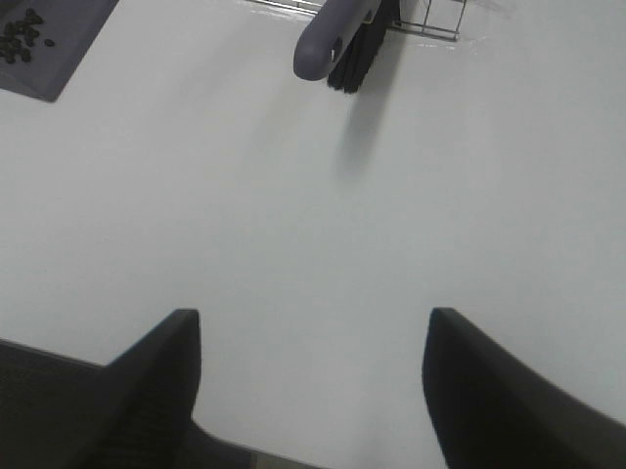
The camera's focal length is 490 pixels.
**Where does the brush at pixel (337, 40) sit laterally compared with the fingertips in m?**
right: 0.022

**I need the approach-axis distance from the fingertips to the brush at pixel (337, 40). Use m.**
0.250

